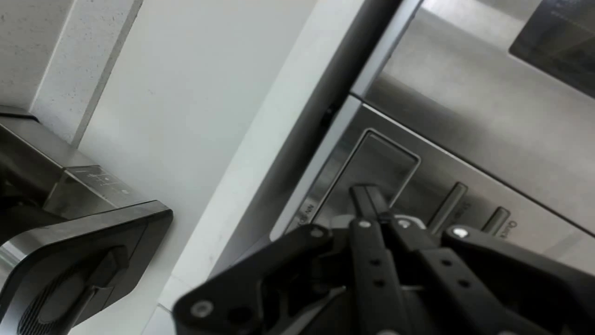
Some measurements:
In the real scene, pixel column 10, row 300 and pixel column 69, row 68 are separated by 41 cm, point to point.
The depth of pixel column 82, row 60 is 58 cm.
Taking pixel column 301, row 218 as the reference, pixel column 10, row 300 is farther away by 15 cm.
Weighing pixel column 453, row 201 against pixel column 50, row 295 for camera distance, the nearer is pixel column 453, row 201.
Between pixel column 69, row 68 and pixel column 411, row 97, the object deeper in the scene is pixel column 69, row 68.
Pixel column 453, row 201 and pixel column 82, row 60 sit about 64 cm from each other.
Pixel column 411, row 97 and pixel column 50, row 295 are 44 cm apart.
